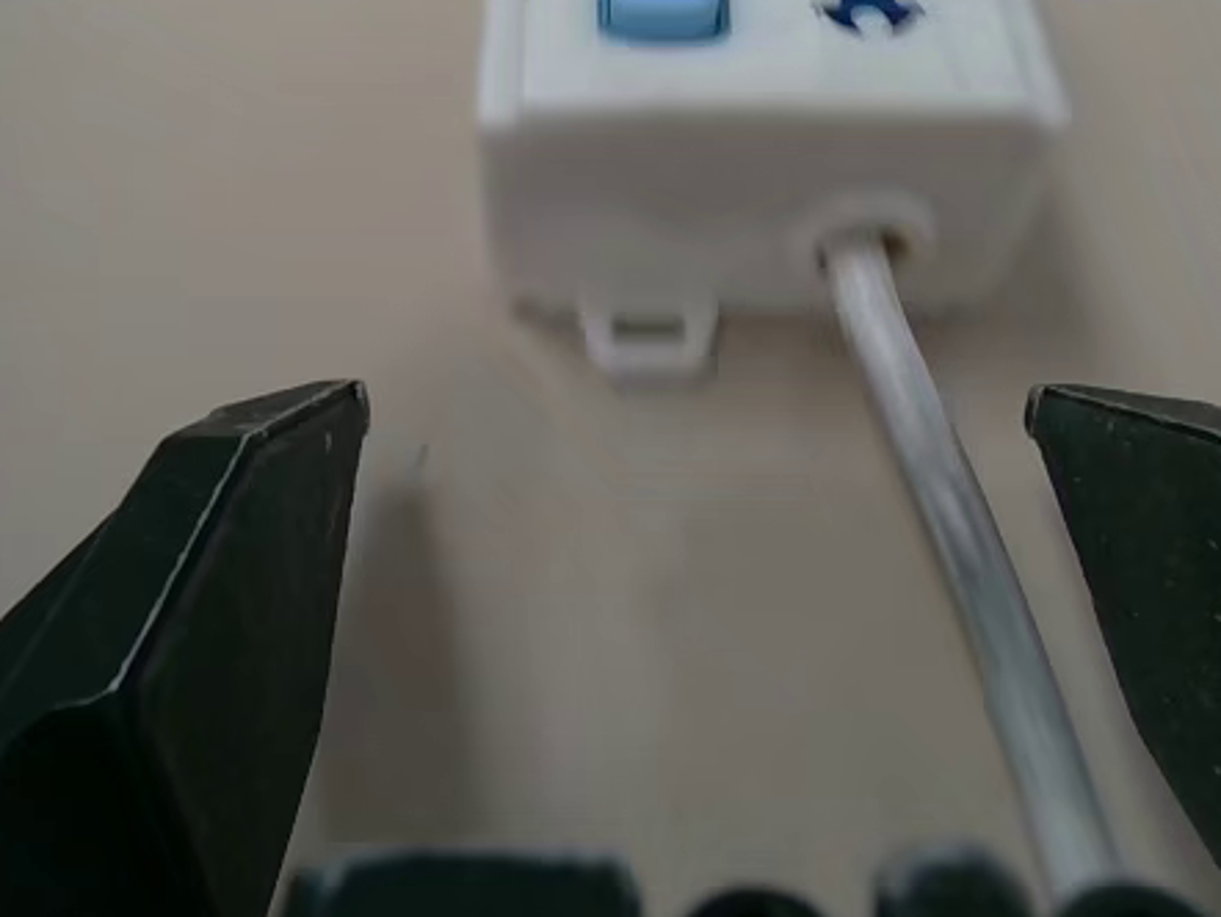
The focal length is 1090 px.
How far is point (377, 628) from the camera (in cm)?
10.9
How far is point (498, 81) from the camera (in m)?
0.105
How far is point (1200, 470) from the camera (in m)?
0.076
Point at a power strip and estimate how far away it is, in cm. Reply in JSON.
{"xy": [761, 48], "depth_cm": 10.5}
